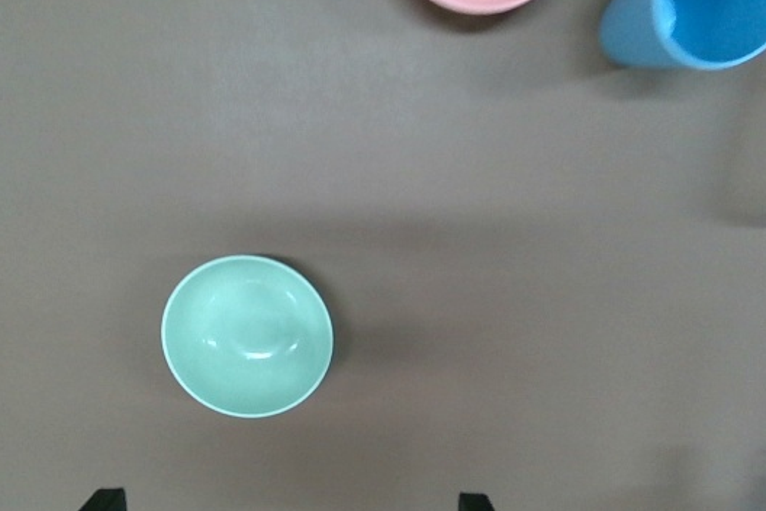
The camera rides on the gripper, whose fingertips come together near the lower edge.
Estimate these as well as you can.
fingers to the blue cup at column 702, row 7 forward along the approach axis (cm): 25.0
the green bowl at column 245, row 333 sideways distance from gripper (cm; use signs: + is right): -6.3
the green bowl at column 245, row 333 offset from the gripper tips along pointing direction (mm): 327
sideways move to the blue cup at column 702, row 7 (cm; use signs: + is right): +27.0
